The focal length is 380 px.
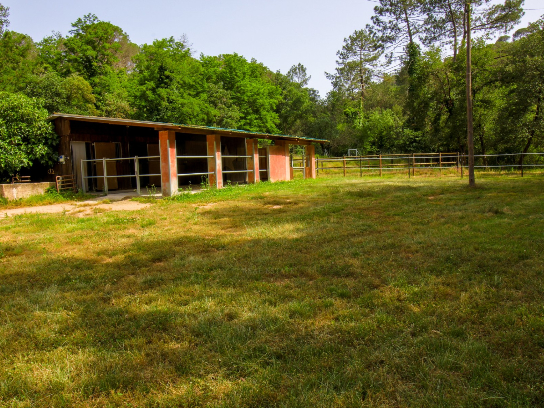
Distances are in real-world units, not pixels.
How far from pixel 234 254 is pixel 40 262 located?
2634 millimetres

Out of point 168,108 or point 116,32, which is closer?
point 168,108

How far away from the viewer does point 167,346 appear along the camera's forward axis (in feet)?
8.99

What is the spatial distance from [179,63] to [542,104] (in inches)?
979

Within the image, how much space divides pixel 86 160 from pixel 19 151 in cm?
214

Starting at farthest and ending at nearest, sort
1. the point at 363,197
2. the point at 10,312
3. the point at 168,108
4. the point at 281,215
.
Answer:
the point at 168,108, the point at 363,197, the point at 281,215, the point at 10,312

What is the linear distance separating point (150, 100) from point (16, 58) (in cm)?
1123

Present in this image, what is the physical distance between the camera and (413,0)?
3164 centimetres

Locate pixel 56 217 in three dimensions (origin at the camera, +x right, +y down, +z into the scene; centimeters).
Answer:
(-505, 32, 892)

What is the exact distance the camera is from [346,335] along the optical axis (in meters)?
2.81

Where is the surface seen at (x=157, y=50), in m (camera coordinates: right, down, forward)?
(-8.68, -11.70, 29.06)

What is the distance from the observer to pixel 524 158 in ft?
74.5

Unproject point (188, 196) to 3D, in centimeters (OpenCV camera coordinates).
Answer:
(-264, -23, 1209)

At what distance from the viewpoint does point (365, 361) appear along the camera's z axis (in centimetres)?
246

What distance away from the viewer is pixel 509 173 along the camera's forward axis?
18.9 metres

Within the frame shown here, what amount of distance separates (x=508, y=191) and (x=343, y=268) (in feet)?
31.3

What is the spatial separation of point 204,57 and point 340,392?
3725 cm

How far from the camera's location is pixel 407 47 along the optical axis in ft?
108

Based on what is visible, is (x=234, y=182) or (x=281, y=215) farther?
(x=234, y=182)

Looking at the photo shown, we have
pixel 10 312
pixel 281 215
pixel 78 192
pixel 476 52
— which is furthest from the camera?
pixel 476 52

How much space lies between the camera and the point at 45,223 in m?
8.26

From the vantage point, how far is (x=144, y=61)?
97.2 feet

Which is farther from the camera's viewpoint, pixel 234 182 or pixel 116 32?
pixel 116 32
